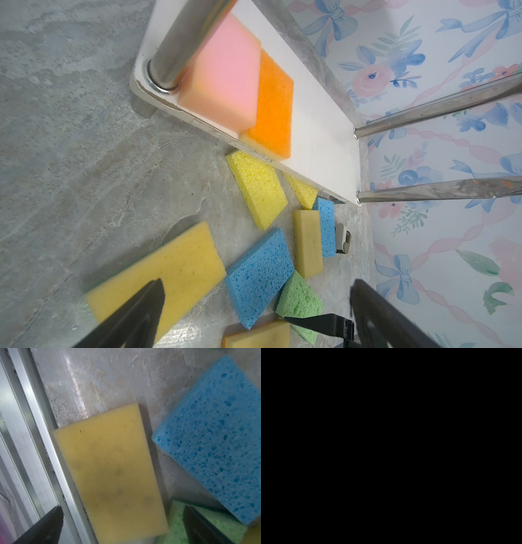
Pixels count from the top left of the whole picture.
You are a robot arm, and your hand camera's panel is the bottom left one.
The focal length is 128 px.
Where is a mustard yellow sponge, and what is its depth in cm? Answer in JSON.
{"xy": [110, 474], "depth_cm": 11.5}
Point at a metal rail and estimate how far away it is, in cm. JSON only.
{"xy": [38, 437], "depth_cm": 12.6}
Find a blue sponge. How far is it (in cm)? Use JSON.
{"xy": [227, 444], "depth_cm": 10.9}
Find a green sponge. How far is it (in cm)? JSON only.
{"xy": [169, 538], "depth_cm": 13.0}
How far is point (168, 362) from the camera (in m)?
0.108
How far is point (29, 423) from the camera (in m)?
0.122
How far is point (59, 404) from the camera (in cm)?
11.9
